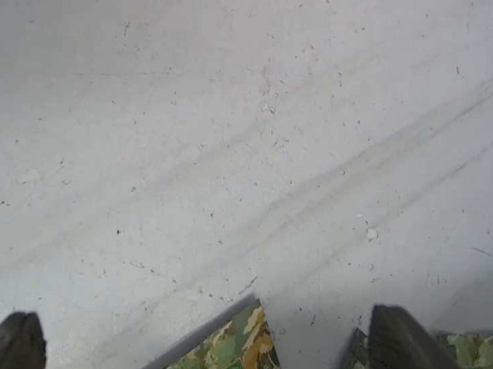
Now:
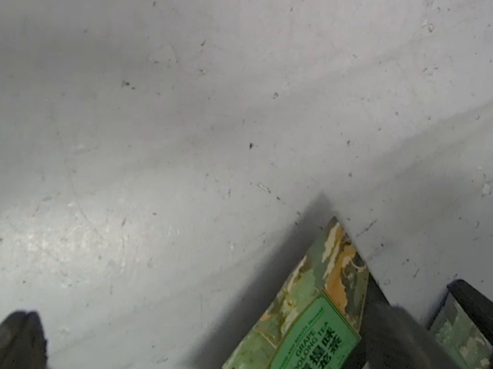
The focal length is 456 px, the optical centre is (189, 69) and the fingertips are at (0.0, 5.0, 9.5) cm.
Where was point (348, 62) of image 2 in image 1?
[196, 151]
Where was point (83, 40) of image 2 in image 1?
out of view
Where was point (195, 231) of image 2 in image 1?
[79, 308]
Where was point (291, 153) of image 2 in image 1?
[157, 232]
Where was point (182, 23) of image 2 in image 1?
[42, 150]
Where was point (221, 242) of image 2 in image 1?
[105, 314]
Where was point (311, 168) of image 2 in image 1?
[179, 242]
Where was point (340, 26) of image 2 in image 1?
[182, 126]
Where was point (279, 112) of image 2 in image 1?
[139, 202]
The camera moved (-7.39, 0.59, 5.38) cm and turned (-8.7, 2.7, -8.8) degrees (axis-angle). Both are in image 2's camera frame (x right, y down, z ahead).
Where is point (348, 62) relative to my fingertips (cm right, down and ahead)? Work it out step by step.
Match in image 1: (196, 151)
Lens distortion: small
With the camera's turn undone = (196, 151) rotated by (8.7, -2.7, 8.8) degrees = (167, 80)
Shift in x = 167 - 348 = -181 px
Pixels from centre = 167 - 189 = -22 px
Depth = (focal length · move right - pixels from centre · move ahead) / shift = (456 · (-7.39) - (-22) · 5.38) / (-181) = (-3369.84 - (-118.36)) / (-181) = -3251.48 / (-181) = 18.0 cm
Right of the camera = (x - centre x) · depth / focal length = (348 - 189) · 18.0 / 456 = 6.3 cm
Down from the camera = (y - centre y) · depth / focal length = (62 - 69) · 18.0 / 456 = -0.3 cm
From the fingertips = (right, down, depth) - fingertips = (6.3, -0.3, 18.0) - (0.0, 5.0, 9.5) = (6.3, -5.3, 8.5) cm
Would the fingertips close on that exact spot? no
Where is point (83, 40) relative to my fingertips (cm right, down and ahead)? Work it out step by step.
Match in image 1: out of view, so can't triangulate
Depth ≈ 13.0 cm
Right of the camera = (x - centre x) · depth / focal length = (83 - 189) · 13.0 / 456 = -3.0 cm
Down from the camera = (y - centre y) · depth / focal length = (40 - 69) · 13.0 / 456 = -0.8 cm
From the fingertips = (right, down, depth) - fingertips = (-3.0, -0.8, 13.0) - (0.0, 5.0, 9.5) = (-3.0, -5.8, 3.5) cm
Would the fingertips close on that exact spot? no
